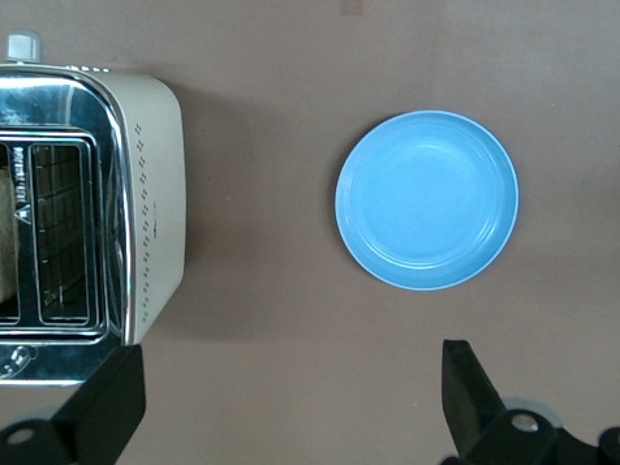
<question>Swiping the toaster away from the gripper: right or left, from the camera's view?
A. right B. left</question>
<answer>B</answer>
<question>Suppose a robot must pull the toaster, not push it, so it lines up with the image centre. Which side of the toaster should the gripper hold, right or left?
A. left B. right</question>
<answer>B</answer>
